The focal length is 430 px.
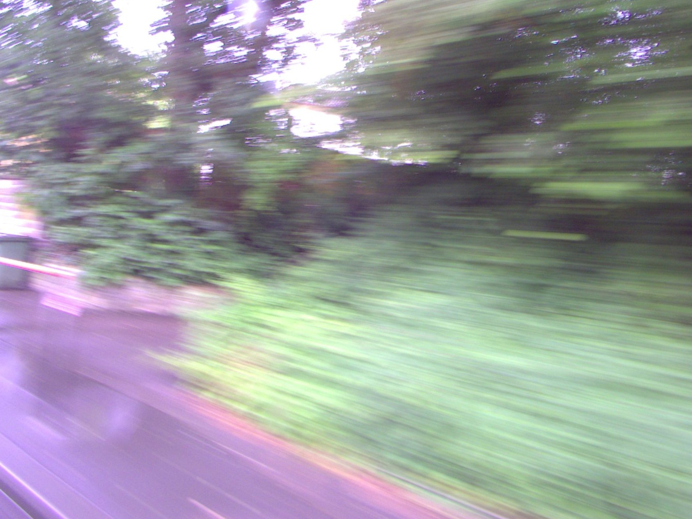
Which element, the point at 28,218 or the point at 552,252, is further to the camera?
the point at 28,218

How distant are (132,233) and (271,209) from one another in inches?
107

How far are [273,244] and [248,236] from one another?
0.67 m

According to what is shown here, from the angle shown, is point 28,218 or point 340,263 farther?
point 28,218

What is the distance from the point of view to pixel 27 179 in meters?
7.91

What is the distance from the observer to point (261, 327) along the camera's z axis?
212 inches

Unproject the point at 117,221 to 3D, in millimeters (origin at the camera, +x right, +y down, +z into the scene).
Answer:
(-3876, -620, 7412)

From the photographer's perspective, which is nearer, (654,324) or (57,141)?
(654,324)

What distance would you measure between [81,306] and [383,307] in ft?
20.9

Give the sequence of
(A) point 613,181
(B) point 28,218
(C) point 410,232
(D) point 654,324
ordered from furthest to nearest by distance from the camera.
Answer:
(B) point 28,218 > (C) point 410,232 > (D) point 654,324 > (A) point 613,181

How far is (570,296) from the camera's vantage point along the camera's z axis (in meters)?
4.01

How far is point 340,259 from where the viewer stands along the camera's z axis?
218 inches

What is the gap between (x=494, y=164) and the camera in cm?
351

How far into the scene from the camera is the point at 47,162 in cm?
806

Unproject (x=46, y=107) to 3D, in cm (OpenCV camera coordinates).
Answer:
(-565, -276, 834)

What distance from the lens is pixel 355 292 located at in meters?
5.09

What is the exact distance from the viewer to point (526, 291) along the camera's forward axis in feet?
12.5

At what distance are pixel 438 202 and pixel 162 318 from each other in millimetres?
5102

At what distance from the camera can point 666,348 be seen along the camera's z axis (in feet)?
8.37

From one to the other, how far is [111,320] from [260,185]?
3201 mm

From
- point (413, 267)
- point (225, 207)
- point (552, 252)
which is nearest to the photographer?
point (552, 252)

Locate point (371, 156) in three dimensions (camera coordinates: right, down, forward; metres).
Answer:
(0.24, -0.91, 3.94)

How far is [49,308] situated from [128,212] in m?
2.01
